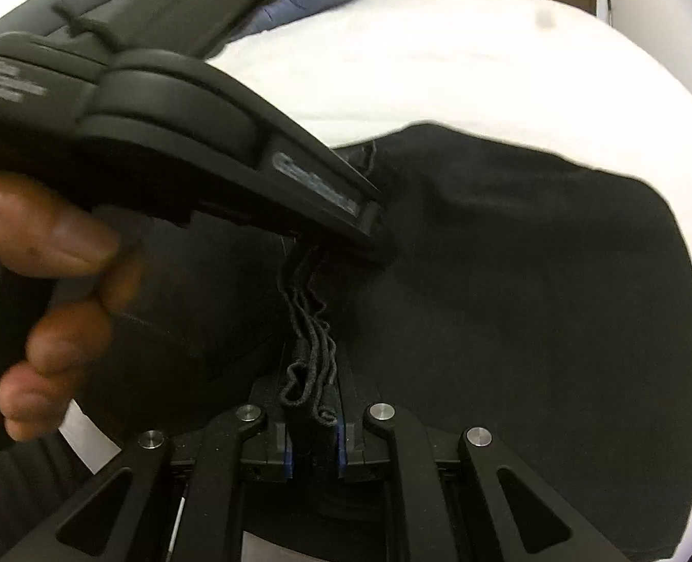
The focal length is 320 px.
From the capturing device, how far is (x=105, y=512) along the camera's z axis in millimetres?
40

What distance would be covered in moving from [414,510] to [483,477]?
2.0 cm

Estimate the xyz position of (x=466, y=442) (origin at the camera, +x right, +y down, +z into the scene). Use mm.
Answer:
(31, 40, 68)

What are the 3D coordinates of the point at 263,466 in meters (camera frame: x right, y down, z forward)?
(-0.020, 0.046, 0.067)

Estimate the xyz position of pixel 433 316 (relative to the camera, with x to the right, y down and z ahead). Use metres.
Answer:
(0.036, 0.014, 0.127)

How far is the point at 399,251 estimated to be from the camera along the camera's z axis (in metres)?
0.14

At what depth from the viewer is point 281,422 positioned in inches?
3.17

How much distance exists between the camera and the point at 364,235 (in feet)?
0.38

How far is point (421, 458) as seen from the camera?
0.07 meters

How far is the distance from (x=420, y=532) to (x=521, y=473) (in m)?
0.03

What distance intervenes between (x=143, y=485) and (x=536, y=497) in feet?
0.29

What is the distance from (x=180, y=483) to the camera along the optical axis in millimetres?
59

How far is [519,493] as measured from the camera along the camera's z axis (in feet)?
0.18

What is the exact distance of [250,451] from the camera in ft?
0.23

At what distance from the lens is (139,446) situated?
0.194 feet
